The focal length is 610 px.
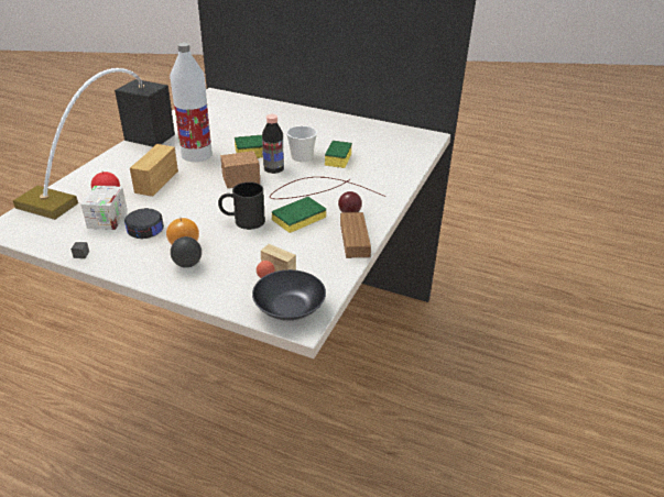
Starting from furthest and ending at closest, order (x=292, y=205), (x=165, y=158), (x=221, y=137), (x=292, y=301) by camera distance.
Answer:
(x=221, y=137) → (x=165, y=158) → (x=292, y=205) → (x=292, y=301)

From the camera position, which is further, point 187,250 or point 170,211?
point 170,211

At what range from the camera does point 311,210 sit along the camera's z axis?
1448mm

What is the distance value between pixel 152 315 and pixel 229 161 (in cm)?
85.5

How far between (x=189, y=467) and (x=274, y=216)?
0.767 m

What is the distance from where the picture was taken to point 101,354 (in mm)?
2009

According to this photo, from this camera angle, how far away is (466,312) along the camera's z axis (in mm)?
2221

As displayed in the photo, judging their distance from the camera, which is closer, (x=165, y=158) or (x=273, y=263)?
(x=273, y=263)

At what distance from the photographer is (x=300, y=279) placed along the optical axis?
4.075 ft

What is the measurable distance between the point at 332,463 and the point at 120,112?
45.61 inches

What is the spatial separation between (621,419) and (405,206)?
0.980 m

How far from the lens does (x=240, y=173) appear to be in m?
1.560

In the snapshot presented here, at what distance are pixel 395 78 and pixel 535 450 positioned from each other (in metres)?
1.164

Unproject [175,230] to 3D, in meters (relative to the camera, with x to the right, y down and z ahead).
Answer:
(-0.339, -0.039, 1.313)

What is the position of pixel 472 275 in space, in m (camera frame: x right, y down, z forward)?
(0.554, 0.106, 2.401)

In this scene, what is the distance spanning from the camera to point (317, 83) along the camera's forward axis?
1.955m

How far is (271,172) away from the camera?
164.3cm

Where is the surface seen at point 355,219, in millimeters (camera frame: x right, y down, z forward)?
(53, -68, 1412)

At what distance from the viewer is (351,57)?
1.862 meters

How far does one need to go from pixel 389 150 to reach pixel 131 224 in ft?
2.543

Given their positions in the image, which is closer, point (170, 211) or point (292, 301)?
point (292, 301)

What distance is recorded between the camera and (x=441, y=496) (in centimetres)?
162.2

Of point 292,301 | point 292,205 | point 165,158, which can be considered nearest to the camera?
point 292,301
